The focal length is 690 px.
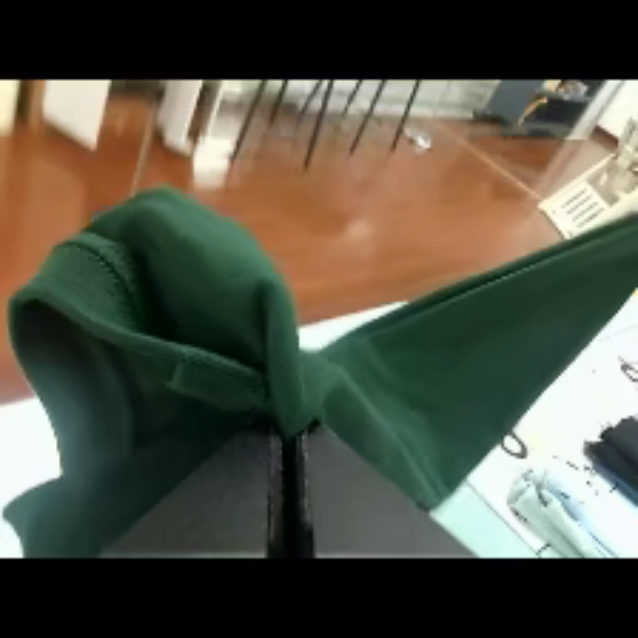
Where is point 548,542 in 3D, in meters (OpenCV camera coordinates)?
(0.381, 0.323, 1.038)

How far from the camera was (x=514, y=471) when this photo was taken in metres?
1.141

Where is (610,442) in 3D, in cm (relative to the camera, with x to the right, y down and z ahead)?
(58.1, 21.0, 126.6)

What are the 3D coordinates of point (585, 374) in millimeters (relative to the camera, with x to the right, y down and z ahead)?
(624, 97, 1480)

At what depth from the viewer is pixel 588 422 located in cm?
133.7

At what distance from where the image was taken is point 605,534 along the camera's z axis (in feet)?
3.585

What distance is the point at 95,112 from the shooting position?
9.368ft

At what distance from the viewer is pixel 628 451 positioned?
1242mm

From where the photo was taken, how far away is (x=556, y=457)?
121.0cm

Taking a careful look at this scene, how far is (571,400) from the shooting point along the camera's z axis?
137.6cm

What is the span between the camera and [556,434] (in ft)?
4.153

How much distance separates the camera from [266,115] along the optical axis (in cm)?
385.6

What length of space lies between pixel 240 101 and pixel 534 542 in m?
3.149

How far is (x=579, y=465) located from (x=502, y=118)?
432.7 cm
